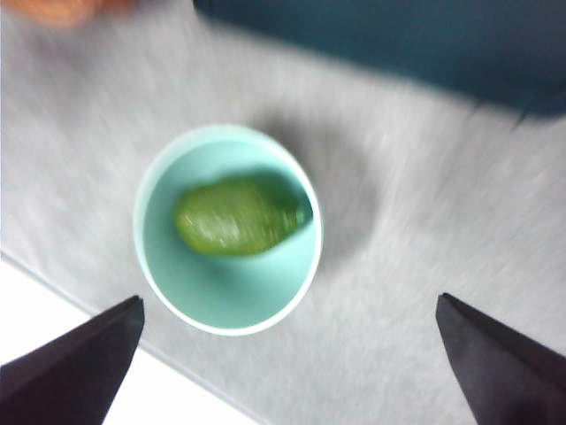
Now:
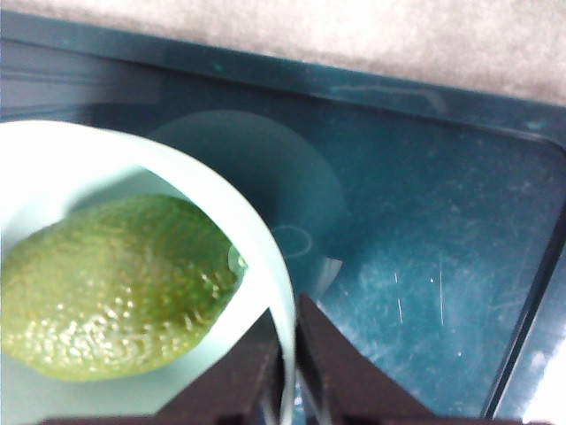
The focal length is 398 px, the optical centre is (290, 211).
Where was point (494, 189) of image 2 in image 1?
out of view
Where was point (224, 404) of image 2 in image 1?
on the gripper
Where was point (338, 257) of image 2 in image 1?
out of view
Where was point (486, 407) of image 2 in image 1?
out of view
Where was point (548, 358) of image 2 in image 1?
out of view
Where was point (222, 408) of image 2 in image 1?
on the gripper
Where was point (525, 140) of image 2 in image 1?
out of view
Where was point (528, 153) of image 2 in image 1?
out of view
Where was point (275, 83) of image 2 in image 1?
out of view
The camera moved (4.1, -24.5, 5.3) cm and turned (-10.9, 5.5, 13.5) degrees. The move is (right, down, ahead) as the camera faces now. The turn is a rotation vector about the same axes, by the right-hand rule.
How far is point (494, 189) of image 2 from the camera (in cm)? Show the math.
Match in image 1: out of view, so can't triangulate
Depth by eye ≈ 12.4 cm
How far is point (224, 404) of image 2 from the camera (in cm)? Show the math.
Match in image 1: it moves with the camera, so can't triangulate
Depth by eye ≈ 6.9 cm
